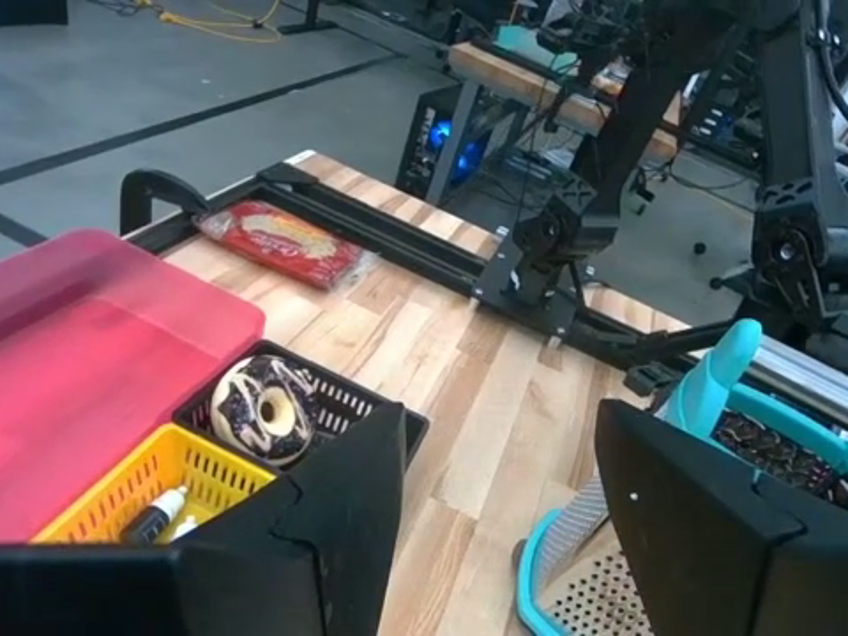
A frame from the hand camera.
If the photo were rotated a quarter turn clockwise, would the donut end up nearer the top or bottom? top
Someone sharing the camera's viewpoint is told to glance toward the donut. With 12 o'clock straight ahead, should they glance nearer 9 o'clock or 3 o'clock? 9 o'clock
